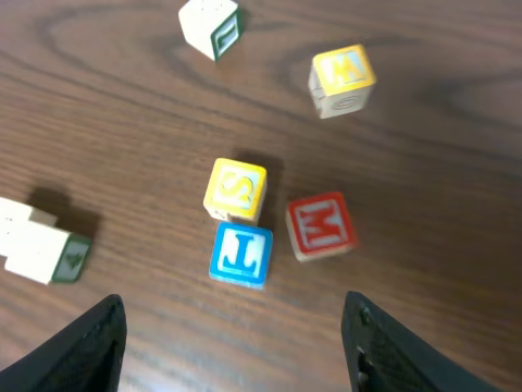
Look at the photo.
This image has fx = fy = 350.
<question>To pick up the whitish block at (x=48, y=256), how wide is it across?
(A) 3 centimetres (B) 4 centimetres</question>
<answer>B</answer>
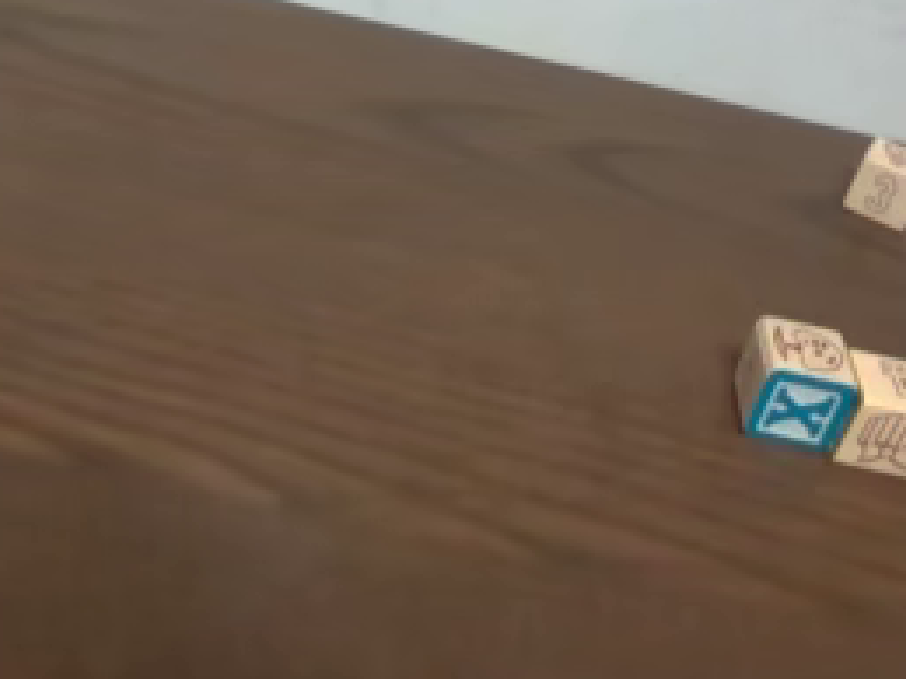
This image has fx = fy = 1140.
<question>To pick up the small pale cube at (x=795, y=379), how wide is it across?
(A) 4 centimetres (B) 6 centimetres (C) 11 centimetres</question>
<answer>A</answer>
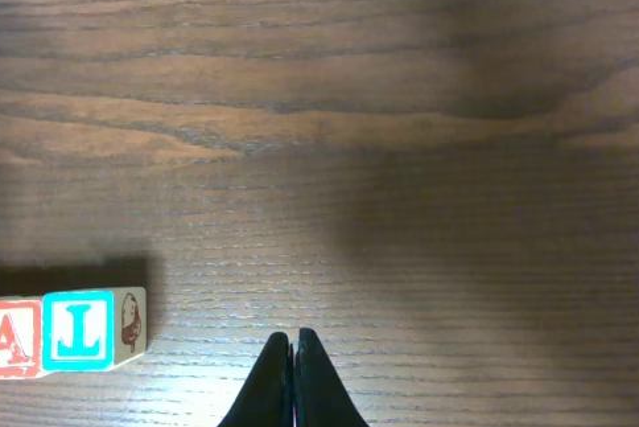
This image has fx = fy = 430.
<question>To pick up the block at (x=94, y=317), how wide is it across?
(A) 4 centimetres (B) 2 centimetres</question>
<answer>A</answer>
